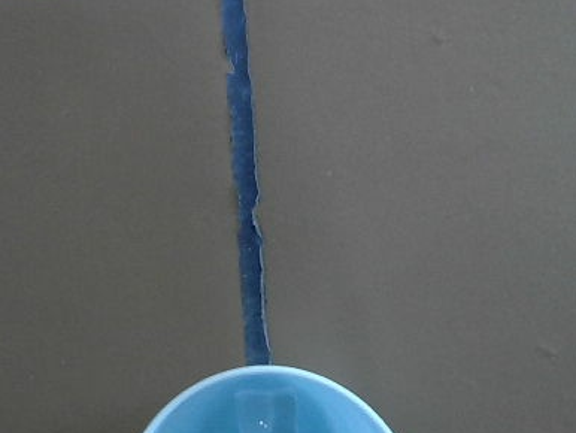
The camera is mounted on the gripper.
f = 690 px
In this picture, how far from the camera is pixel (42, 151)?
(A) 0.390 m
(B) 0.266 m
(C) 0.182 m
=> B
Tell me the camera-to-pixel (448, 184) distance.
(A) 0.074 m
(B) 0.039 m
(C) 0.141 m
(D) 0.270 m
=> D
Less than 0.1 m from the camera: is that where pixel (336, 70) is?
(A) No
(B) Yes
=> A
